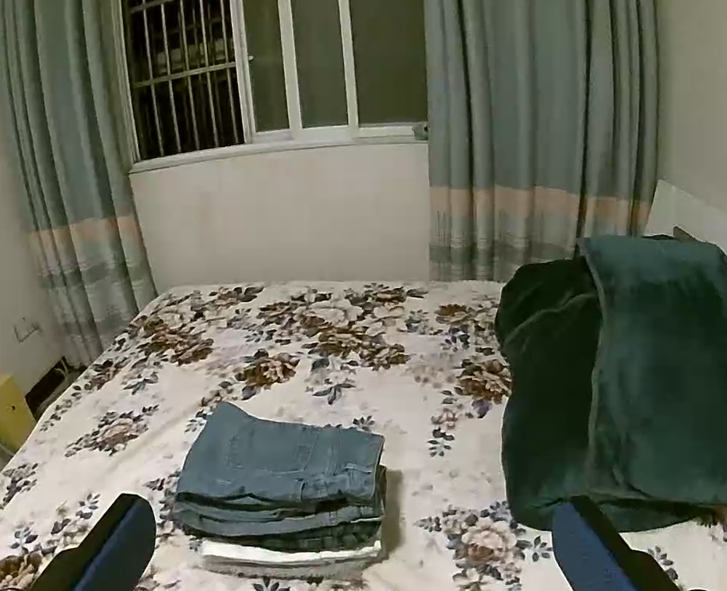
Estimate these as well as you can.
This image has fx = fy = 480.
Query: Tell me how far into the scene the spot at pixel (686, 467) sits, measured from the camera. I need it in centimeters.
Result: 59.6 cm.
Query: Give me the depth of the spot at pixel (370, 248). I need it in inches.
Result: 72.8 in.
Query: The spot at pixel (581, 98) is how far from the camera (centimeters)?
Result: 141.0 cm.
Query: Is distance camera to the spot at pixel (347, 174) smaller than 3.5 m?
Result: Yes.
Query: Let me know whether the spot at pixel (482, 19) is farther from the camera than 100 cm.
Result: Yes.
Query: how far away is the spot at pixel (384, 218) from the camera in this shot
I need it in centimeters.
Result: 179.5 cm.
